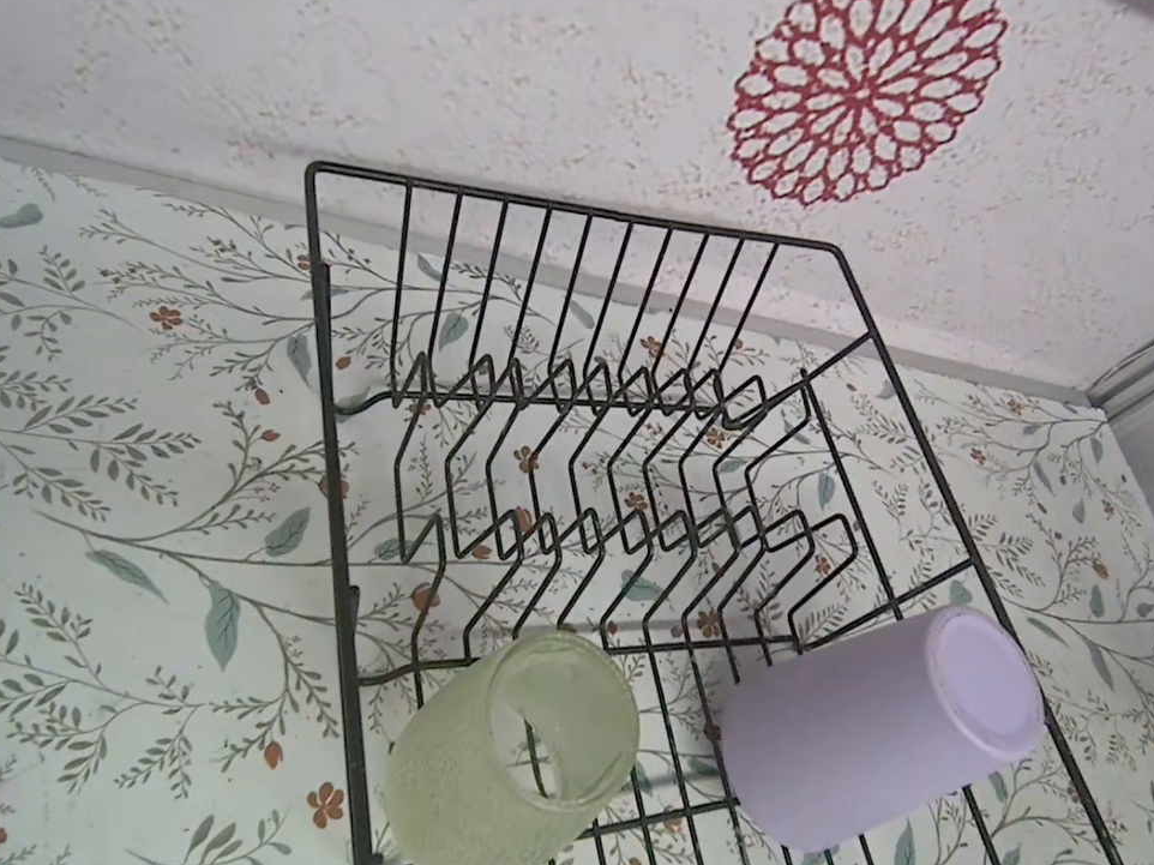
Q: Destination is the frosted cup at (881,719). Moving the rack at (601,464) there: closer to the camera or farther from the camera?
A: closer
Q: Moving the frosted cup at (881,719) toward the rack at (601,464): is that a move to the left or to the right in this view?
A: left
Q: If the rack at (601,464) were slid to the frosted cup at (881,719), which way would it move in the image, down or up?
A: down
